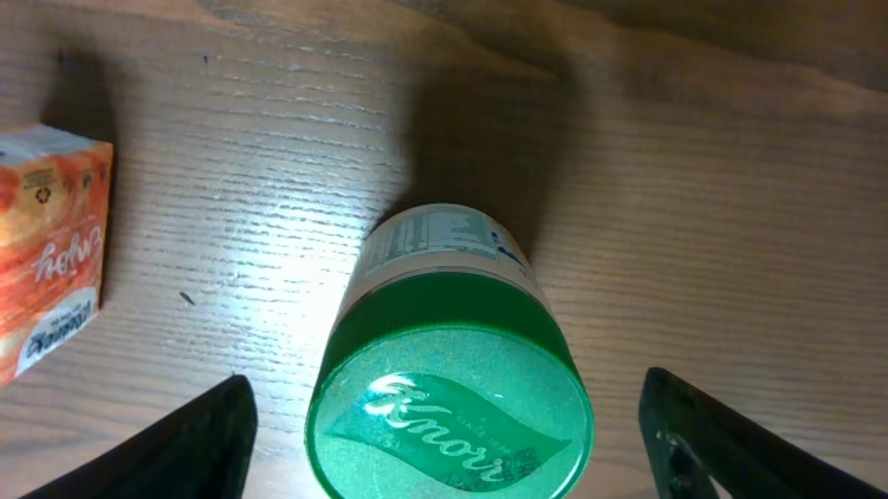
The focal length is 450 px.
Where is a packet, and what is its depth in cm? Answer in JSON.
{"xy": [53, 161], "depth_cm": 13.2}
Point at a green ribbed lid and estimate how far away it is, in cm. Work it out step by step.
Pixel: (451, 409)
Edges: (317, 385), (582, 385)
Size in the image = 582 - 317 = 265 px
Real size ≈ 5.5 cm
Distance = focal length * real size / size in the image = 450 * 5.5 / 265 = 9.3 cm
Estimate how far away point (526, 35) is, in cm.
14.7
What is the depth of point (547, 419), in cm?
9.5
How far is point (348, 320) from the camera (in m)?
0.10
